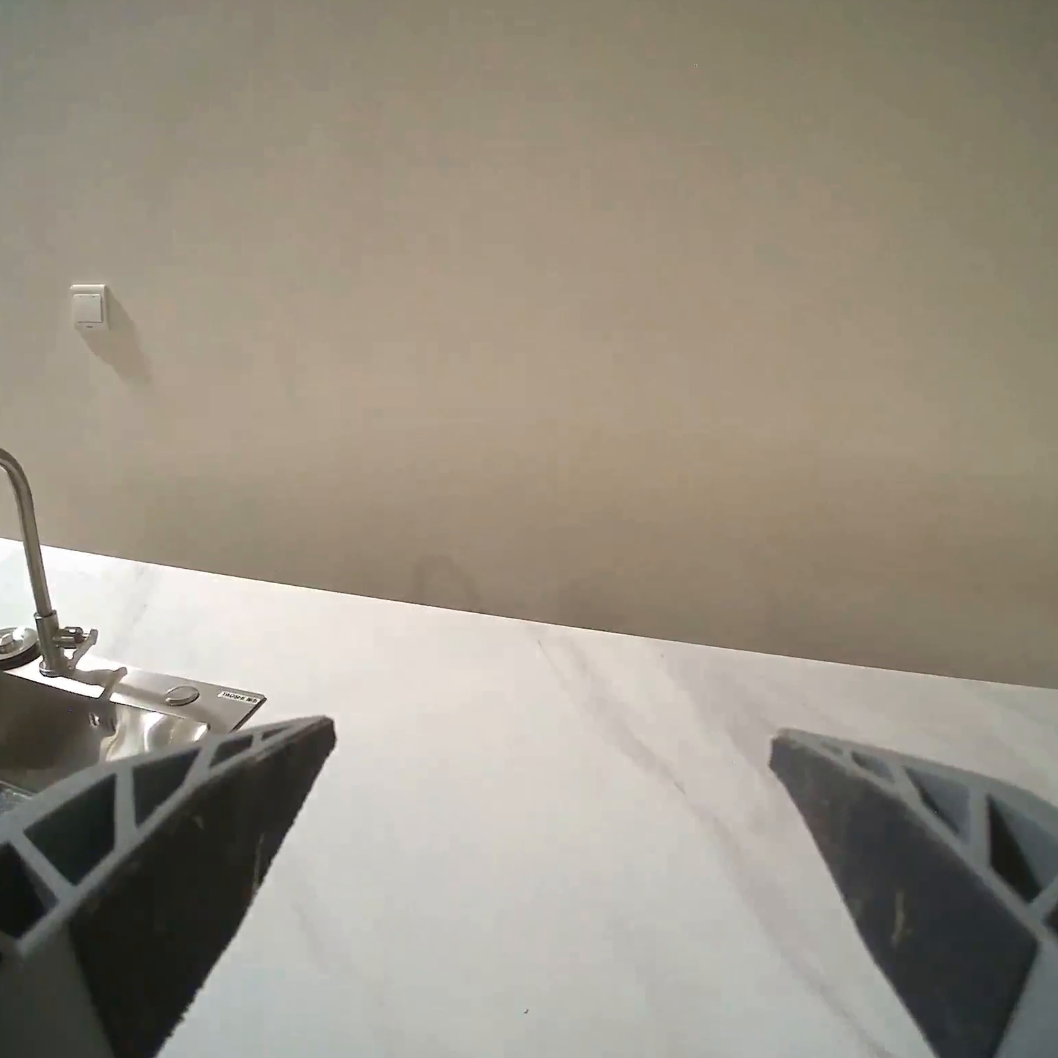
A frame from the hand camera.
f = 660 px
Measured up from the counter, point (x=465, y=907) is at 0.0 inches.
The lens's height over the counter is 17.9 inches.
